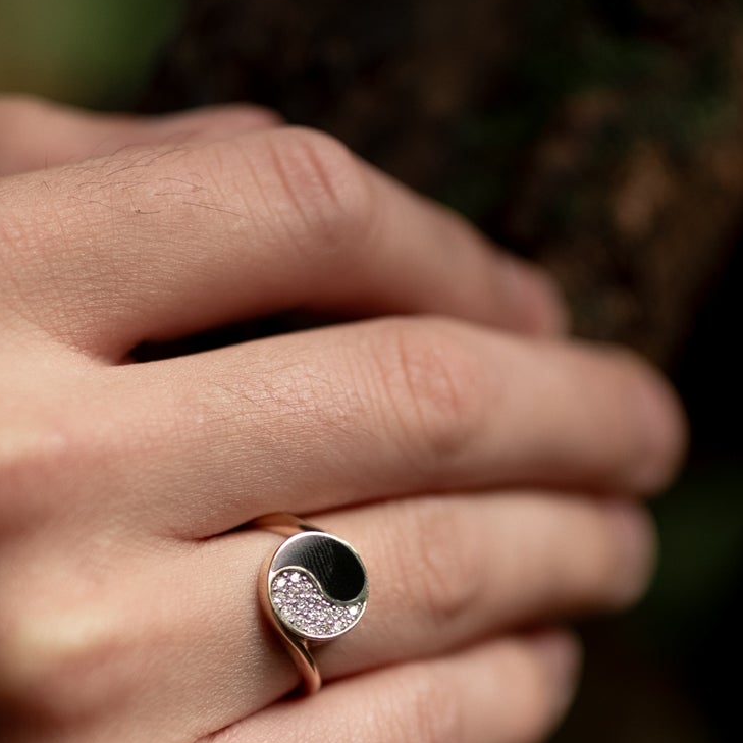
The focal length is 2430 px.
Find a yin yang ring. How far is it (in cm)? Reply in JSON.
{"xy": [309, 591], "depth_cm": 26.1}
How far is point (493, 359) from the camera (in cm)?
27.8
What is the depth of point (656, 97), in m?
0.323
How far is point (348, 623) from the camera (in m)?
0.263
